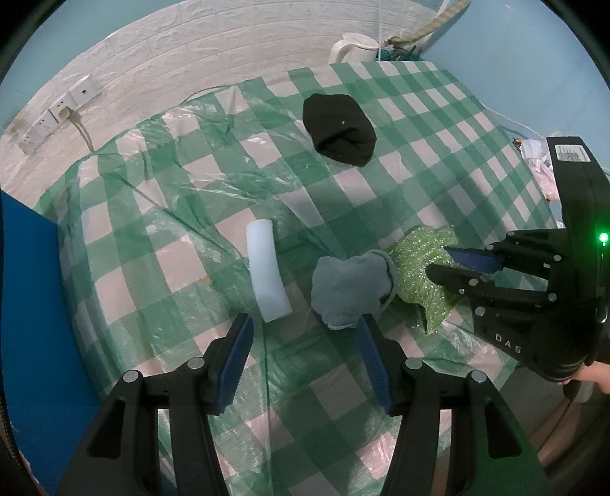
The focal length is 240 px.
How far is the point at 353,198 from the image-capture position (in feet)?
0.64

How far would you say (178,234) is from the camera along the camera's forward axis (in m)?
0.16

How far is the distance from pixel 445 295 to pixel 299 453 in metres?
0.17

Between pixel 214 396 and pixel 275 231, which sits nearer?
pixel 214 396

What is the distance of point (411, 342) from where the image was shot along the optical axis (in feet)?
0.54

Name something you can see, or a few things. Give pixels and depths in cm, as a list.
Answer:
- worktop (437, 125): 24.1 cm
- grey cloth (351, 290): 13.3 cm

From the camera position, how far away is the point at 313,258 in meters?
0.18

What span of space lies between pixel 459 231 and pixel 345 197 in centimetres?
13.0

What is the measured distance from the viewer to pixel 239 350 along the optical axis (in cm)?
9.3

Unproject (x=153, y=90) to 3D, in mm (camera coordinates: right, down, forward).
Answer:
(-461, -512, 469)

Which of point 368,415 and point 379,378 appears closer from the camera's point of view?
point 379,378

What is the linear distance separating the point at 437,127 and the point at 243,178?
26.2 centimetres

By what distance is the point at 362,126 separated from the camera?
6.49 inches

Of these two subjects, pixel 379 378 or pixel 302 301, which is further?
pixel 302 301

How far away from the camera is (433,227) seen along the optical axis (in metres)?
0.20

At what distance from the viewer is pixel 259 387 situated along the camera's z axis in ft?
0.46

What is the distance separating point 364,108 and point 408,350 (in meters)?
0.25

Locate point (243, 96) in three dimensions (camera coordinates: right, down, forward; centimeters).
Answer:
(-6.0, -16.2, 19.0)
